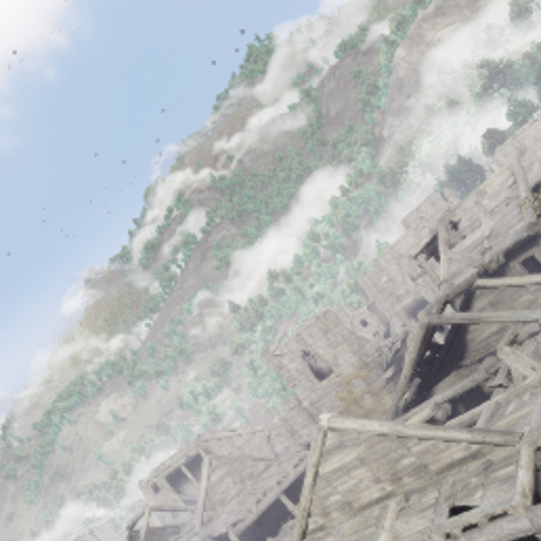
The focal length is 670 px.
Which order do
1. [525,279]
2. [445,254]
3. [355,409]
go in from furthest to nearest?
[355,409]
[445,254]
[525,279]

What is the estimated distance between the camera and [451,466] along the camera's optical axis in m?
19.2

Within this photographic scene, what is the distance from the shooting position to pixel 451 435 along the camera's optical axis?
61.9 feet

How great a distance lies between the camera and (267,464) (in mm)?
41959

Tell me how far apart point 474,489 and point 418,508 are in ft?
6.13

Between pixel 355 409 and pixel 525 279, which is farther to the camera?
pixel 355 409

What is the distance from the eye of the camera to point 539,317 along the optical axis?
2646cm

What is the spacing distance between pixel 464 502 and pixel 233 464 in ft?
80.4

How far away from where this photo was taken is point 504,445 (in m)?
18.3

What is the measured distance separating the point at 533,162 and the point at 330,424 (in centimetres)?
2170

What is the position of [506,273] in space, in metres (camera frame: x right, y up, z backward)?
(10.57, -0.67, -34.89)

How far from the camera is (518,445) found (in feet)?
59.3

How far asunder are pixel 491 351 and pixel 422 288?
1566 inches

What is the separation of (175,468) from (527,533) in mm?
47839

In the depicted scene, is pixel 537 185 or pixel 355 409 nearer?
pixel 537 185

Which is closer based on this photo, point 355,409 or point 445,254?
point 445,254

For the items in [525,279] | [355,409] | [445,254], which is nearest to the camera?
[525,279]

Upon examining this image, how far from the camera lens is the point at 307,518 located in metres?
22.1

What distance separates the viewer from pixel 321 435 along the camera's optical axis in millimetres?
20708

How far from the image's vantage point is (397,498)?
19960mm

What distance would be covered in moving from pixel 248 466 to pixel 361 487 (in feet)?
70.4

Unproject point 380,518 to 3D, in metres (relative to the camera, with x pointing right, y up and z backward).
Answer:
(3.24, -7.41, -19.78)

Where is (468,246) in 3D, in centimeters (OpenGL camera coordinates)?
(939, 65, -3709)
